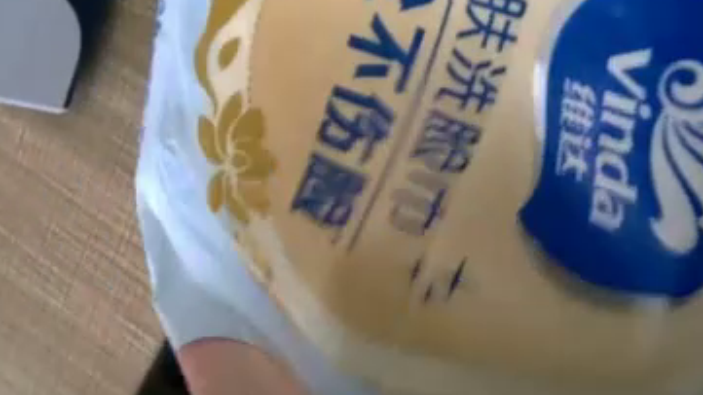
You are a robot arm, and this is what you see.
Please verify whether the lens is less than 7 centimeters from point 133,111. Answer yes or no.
no
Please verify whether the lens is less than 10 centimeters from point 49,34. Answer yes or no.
no
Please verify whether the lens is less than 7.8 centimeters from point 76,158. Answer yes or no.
no
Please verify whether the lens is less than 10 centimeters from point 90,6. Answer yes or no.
no
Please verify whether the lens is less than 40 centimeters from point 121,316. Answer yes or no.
yes
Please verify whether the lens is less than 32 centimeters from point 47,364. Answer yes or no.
yes
